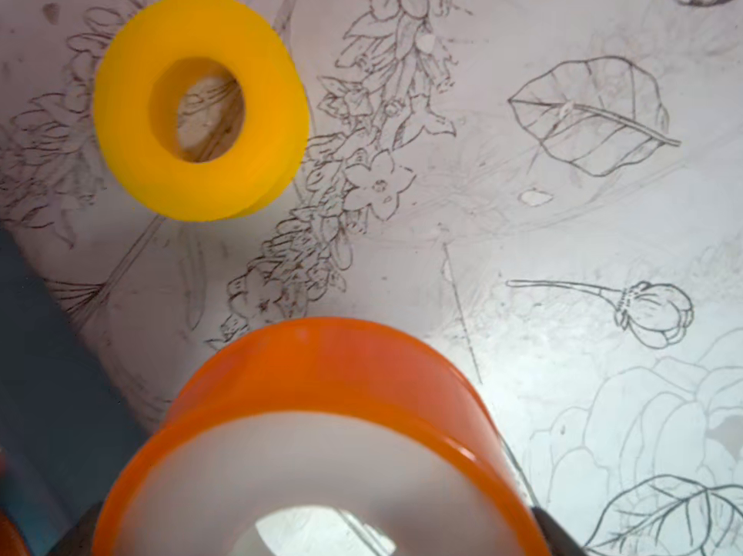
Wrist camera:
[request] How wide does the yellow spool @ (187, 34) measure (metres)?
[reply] Roughly 0.057 metres
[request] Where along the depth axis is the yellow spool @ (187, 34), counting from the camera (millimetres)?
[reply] Roughly 139 millimetres
